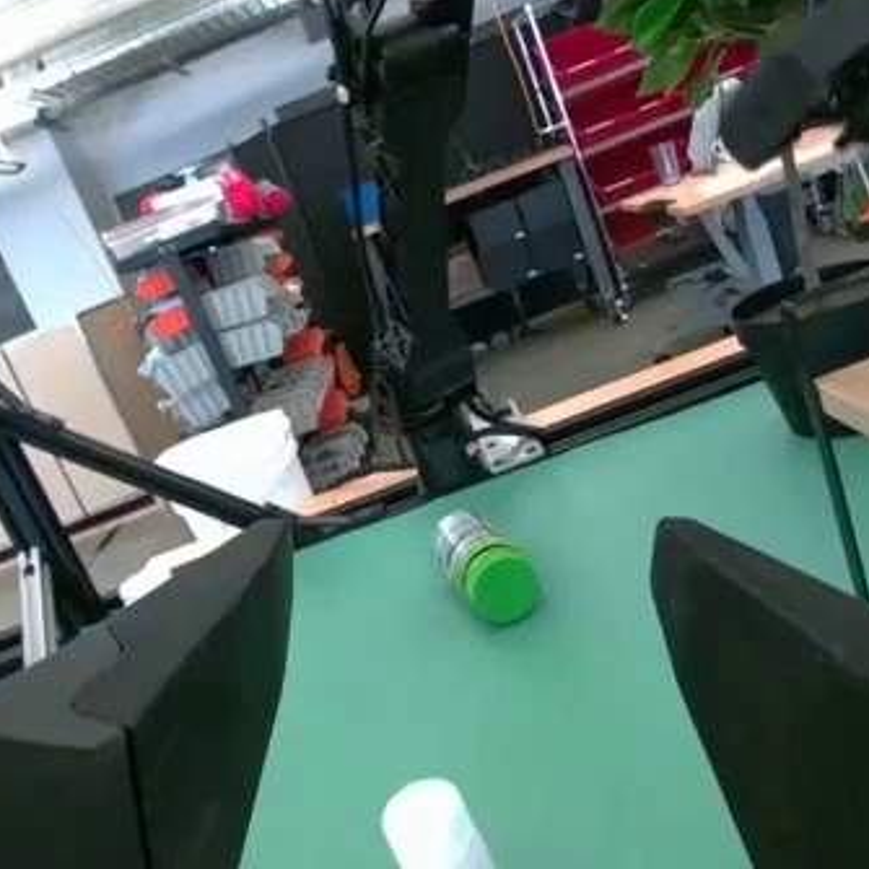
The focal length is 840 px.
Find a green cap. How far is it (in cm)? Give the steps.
Position in the image: (499, 584)
Edges: (481, 555), (522, 617)
Size in the image = sqrt((522 - 481)^2 + (617 - 555)^2) = 74 px
Actual size: about 4.7 cm
Distance from the camera = focal length * actual size / size in the image = 840 * 4.7 / 74 = 53.4 cm
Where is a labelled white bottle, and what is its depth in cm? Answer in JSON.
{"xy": [442, 815], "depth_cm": 30.5}
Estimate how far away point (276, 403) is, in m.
2.81
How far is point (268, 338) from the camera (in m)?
2.74
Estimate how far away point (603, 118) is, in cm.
387.7
